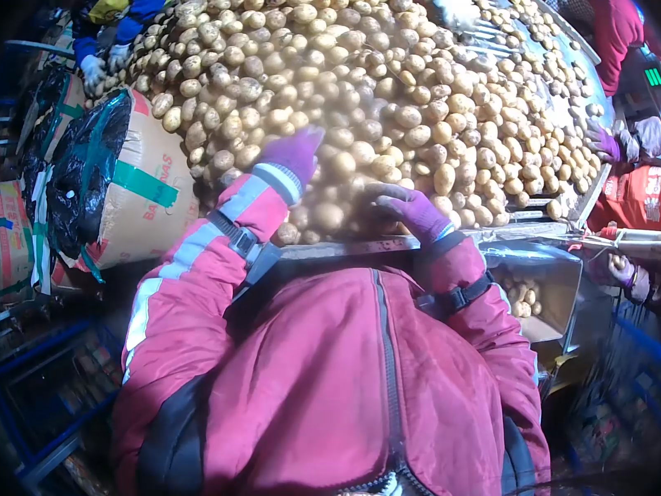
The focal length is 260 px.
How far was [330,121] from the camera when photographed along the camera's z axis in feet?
1.491

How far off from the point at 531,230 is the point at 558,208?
13.5cm

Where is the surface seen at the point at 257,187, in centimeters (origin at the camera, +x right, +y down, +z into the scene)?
(-9.9, -8.2, 32.7)

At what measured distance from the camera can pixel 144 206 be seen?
37.2 cm

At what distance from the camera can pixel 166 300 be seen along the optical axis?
229 millimetres

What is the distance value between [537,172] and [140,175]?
2.699 feet

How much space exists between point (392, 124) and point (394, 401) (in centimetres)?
46.2

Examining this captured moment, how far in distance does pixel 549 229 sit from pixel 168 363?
2.378 ft

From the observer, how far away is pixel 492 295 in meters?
0.320

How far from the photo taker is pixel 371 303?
25.4 centimetres

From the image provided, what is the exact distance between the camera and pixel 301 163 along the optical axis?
0.413 m

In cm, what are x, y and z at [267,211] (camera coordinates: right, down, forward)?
(-8.6, -5.0, 33.9)

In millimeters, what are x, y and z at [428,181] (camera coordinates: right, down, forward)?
(194, -132, 466)

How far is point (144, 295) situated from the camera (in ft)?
0.710

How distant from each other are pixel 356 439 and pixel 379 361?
2.62 inches

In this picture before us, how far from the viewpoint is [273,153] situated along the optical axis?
1.412ft

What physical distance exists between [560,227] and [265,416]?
2.262 feet

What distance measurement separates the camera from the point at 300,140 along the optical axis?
0.424m
